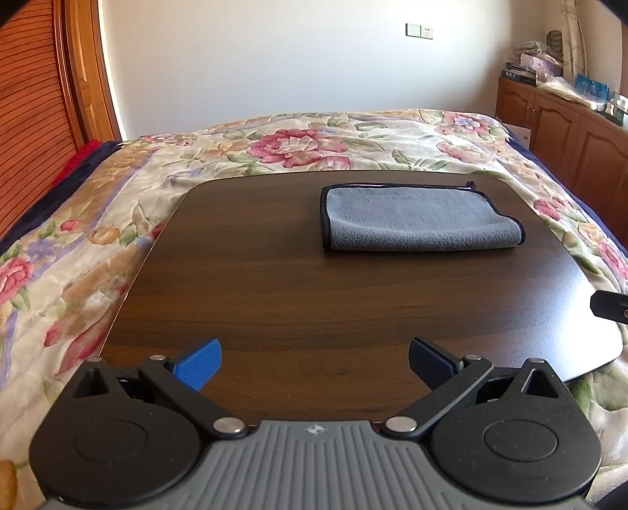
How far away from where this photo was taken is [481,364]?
87mm

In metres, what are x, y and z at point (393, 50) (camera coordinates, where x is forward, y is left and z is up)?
(1.285, -0.442, 1.283)

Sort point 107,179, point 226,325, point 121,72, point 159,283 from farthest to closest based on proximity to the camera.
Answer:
point 121,72
point 107,179
point 159,283
point 226,325

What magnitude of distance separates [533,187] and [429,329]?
55.7cm

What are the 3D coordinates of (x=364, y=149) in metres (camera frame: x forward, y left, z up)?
(0.703, -0.122, 0.316)

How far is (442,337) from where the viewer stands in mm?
269

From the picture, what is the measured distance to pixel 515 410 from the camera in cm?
5.8

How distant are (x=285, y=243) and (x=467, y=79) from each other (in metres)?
1.820

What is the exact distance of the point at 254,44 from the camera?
125.2cm

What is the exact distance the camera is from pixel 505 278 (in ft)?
1.059

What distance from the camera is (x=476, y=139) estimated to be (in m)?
0.785

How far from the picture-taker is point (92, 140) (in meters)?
0.687

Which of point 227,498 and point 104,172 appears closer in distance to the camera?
point 227,498

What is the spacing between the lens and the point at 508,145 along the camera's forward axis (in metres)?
0.761

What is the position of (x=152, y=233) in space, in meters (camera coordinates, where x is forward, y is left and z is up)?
(0.453, 0.289, 0.068)

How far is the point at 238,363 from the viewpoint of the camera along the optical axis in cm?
25.8

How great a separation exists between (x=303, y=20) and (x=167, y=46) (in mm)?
814

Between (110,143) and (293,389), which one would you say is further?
(110,143)

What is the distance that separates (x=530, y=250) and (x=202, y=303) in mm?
465

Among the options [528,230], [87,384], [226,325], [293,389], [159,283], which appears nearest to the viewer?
[87,384]

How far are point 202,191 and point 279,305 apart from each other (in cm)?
34.3

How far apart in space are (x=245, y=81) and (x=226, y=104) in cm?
18.8

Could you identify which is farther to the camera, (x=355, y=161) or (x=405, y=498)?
(x=355, y=161)
